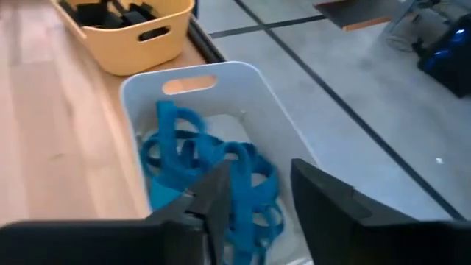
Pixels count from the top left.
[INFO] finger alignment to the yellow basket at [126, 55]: left by 145 millimeters / up by 42 millimeters
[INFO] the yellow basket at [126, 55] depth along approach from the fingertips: 213 millimeters
